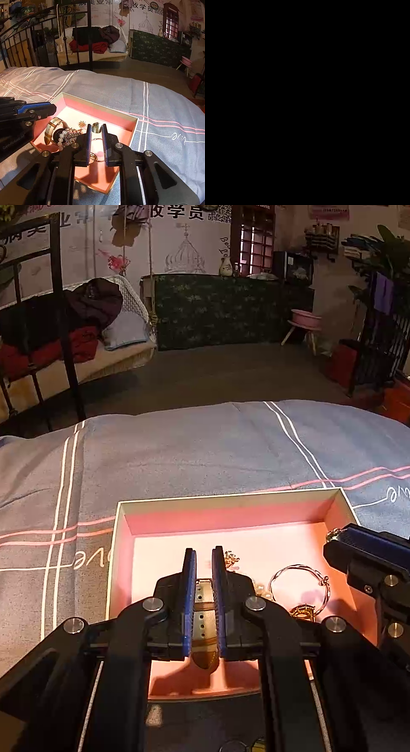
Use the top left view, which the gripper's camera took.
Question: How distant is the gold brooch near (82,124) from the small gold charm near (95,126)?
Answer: Approx. 106 millimeters

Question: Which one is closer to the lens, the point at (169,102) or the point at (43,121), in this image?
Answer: The point at (43,121)

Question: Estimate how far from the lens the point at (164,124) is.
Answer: Approx. 222 millimeters

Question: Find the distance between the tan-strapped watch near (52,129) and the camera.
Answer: Approx. 153 millimeters

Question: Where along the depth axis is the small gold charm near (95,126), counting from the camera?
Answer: Approx. 125 millimeters

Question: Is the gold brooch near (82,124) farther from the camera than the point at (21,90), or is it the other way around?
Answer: The point at (21,90)

